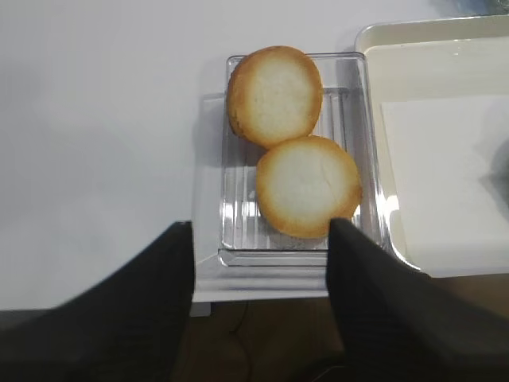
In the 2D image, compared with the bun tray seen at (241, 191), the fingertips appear lower.
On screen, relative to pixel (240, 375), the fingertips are higher.
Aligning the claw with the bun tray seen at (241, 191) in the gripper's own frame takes 13mm to the left and 86mm down.
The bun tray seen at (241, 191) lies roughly 261mm from the fingertips.
